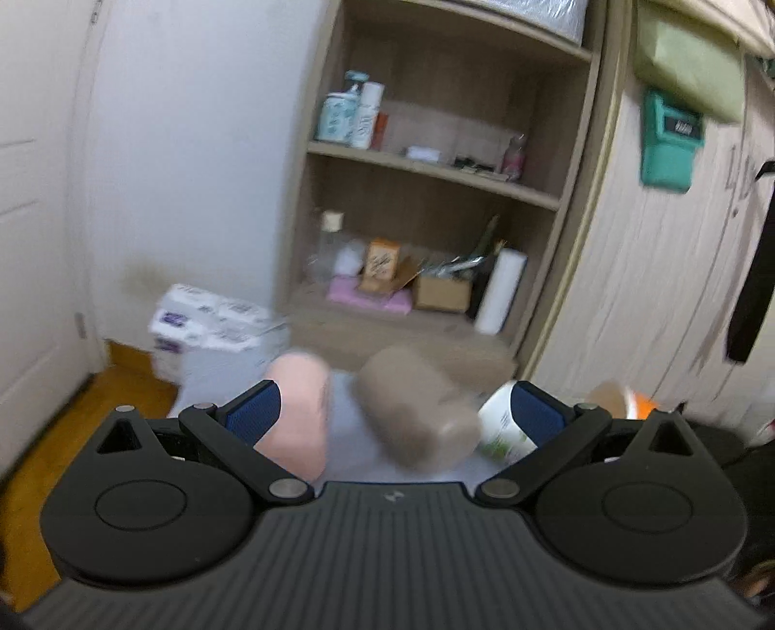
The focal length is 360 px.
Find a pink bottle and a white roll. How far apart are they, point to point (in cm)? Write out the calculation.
Pink bottle: at (294, 443), depth ≈ 22.2 cm
White roll: at (502, 287), depth ≈ 71.9 cm
Gap in the image plane ≈ 31.4 cm
Depth gap = 71.9 - 22.2 = 49.7 cm
Straight-line distance = √(gap in the image plane² + depth gap²) = √(31.4² + 49.7²) = 58.8 cm
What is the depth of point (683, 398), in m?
0.709
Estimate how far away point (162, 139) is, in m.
0.829
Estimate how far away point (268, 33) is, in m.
0.730
